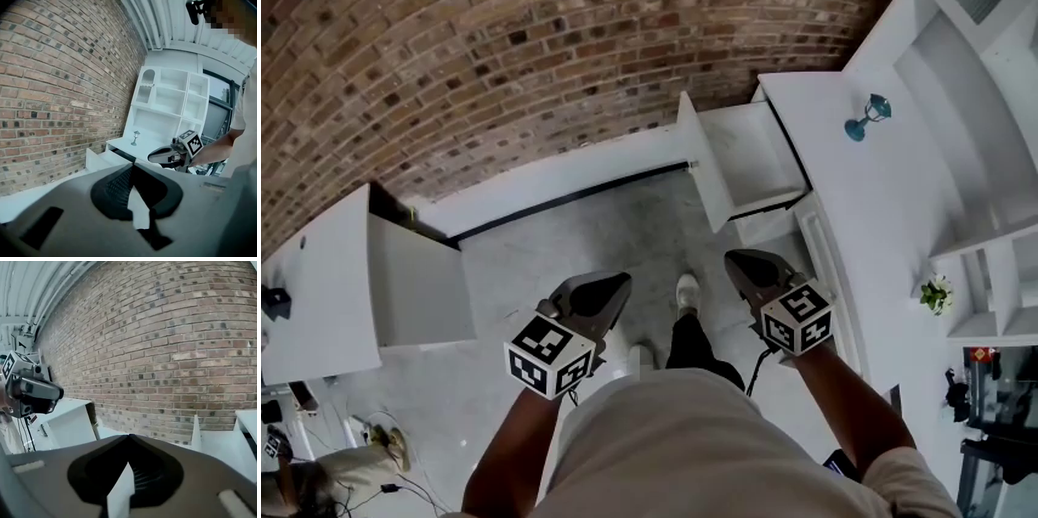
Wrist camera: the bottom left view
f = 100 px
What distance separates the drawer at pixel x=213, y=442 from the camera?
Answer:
432 mm.
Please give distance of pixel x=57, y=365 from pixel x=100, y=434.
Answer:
1463 mm.
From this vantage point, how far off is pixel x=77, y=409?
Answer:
1000 mm.
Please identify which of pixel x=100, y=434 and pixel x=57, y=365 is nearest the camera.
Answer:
Pixel x=100, y=434.
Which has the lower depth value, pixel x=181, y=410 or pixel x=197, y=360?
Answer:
Pixel x=197, y=360.
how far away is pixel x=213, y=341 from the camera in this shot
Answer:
440 mm.
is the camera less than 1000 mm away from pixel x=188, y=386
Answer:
Yes.
